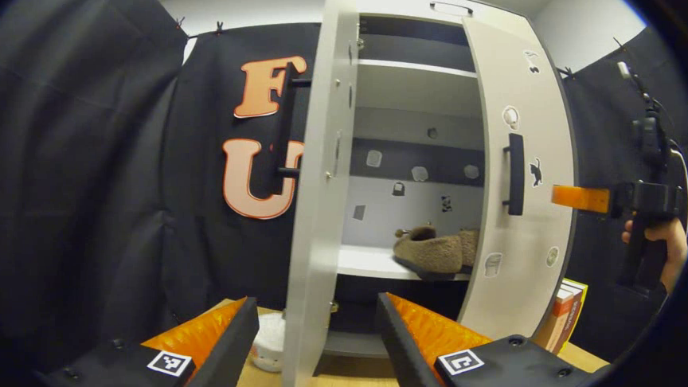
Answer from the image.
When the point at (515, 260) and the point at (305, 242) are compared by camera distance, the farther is the point at (515, 260).
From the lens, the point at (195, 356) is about 7.1 cm away.
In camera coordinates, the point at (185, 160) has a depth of 84.2 cm.
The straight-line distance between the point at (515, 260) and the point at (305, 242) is 39.9 cm.
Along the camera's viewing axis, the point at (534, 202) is 36.5 cm out.
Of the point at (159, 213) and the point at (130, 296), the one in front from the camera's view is the point at (130, 296).
